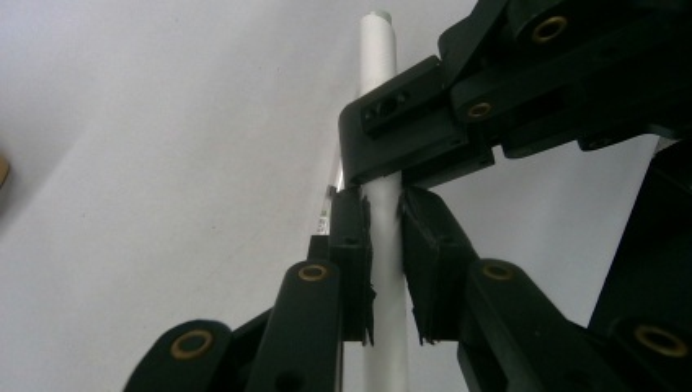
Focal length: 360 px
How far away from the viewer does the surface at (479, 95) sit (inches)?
Somewhere near 3.1 inches.
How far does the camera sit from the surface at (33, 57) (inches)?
Its depth is about 6.9 inches.
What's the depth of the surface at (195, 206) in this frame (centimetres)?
16.8 centimetres, roughly.
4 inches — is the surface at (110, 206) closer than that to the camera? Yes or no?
no
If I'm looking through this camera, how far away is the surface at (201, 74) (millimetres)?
180 millimetres or so.
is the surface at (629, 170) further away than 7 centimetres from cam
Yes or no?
yes
